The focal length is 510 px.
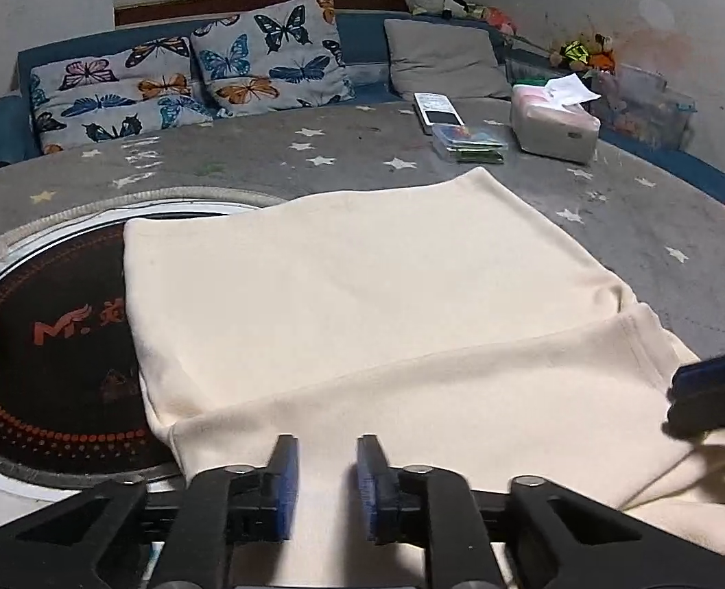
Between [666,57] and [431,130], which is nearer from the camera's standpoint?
[431,130]

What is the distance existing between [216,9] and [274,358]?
231.0 cm

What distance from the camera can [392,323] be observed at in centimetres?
25.1

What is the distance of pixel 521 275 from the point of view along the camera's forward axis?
11.50 inches

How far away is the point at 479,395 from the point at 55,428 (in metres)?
0.180

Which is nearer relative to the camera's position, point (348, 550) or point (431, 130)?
point (348, 550)

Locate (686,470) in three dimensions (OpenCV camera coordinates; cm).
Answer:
(13.6, 7.0, 17.1)

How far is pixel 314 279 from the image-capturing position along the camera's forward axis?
281mm

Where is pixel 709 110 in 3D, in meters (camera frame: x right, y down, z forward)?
(1.493, -0.802, 1.706)

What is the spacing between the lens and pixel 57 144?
138.1cm

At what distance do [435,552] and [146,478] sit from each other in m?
0.141

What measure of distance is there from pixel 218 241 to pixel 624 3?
2460 mm

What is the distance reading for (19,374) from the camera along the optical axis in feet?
0.692

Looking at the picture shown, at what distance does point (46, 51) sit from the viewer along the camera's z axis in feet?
4.850

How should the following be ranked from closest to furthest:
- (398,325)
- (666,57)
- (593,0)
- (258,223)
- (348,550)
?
(348,550)
(398,325)
(258,223)
(666,57)
(593,0)

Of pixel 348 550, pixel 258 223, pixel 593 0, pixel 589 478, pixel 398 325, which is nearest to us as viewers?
pixel 348 550

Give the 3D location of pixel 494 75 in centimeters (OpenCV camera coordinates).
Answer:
(64.9, -106.5, 226.6)

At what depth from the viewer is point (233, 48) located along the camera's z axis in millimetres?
1753

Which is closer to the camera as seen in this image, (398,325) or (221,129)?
(398,325)

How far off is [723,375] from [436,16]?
2.568 metres

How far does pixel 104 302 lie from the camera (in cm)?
26.3

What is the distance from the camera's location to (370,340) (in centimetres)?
23.9

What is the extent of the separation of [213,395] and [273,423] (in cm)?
4.5
